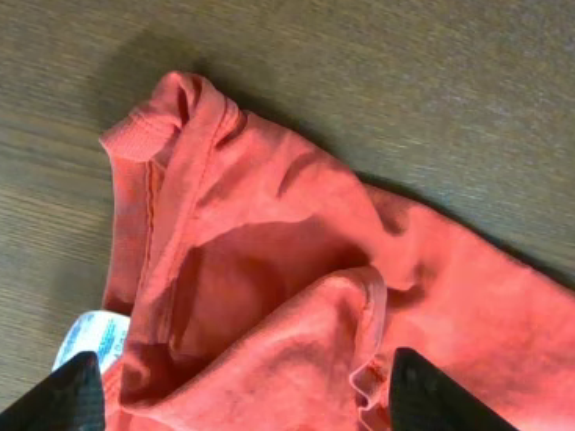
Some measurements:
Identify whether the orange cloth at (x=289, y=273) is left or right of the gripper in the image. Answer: right
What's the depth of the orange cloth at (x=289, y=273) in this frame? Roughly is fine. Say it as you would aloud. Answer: nine inches
